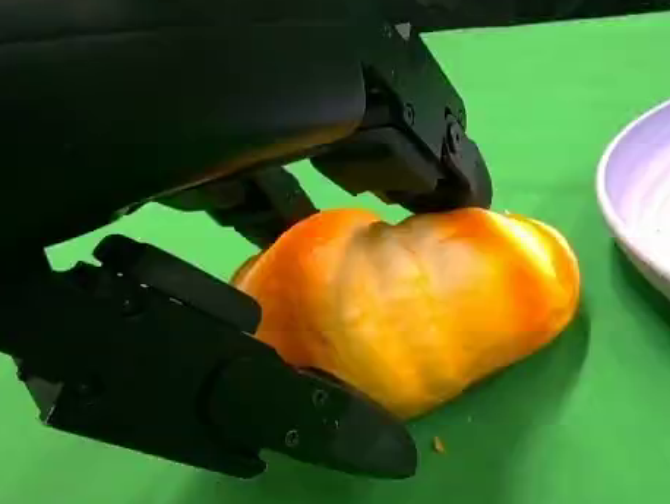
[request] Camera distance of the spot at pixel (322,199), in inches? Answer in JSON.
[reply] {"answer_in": 12}
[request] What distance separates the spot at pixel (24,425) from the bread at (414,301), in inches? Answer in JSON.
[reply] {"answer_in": 6}
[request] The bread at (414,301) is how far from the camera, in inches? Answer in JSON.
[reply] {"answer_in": 5}
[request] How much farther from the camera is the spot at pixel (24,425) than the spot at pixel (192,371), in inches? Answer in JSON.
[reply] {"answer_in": 4}
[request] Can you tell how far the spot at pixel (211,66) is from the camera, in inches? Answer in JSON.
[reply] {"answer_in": 3}
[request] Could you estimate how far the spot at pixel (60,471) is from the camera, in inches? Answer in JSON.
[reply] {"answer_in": 7}
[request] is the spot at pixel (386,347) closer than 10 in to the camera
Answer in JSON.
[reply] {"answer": true}
